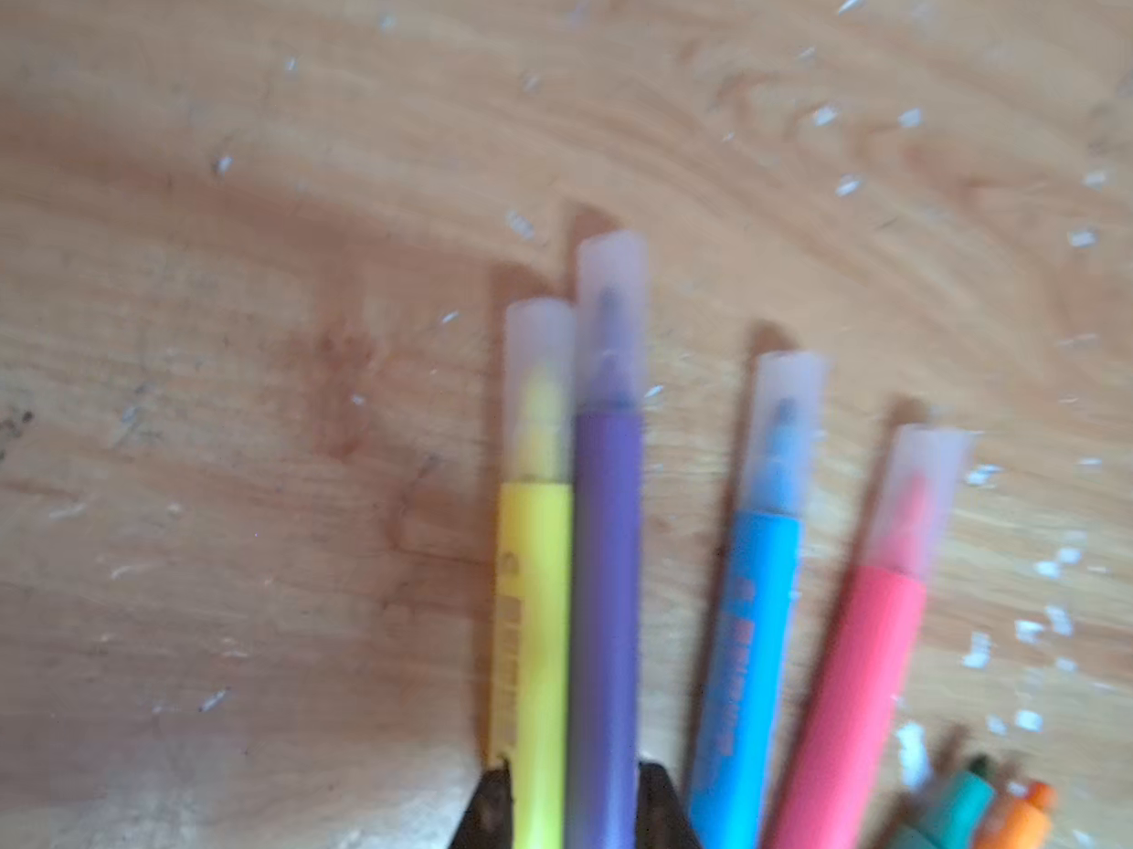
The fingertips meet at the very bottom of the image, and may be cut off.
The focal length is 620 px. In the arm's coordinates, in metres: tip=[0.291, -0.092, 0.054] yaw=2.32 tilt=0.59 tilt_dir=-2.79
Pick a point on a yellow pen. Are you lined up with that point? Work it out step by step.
Yellow pen: pixel (534, 682)
Spot straight below the gripper: (520, 737)
Offset right in the image ≈ 0.003 m
Offset up in the image ≈ 0.009 m
Image right, in the arm's axes = (cos(yaw), sin(yaw)) = (cos(2.32), sin(2.32)) = (-0.681, 0.732)
Image up, in the arm's axes = (-sin(yaw), cos(yaw)) = (-0.732, -0.681)
Move = offset right × image right + offset up × image up = 0.003 × (-0.681, 0.732) + 0.009 × (-0.732, -0.681) = (-0.009, -0.004) m
New position = tip + move = (0.291, -0.092) + (-0.009, -0.004) = (0.282, -0.096) m
Distance to move = √((-0.009)² + (-0.004)²) = 0.010 m
Lined up (within 0.02 m)? 0.010 < 0.02, so yes
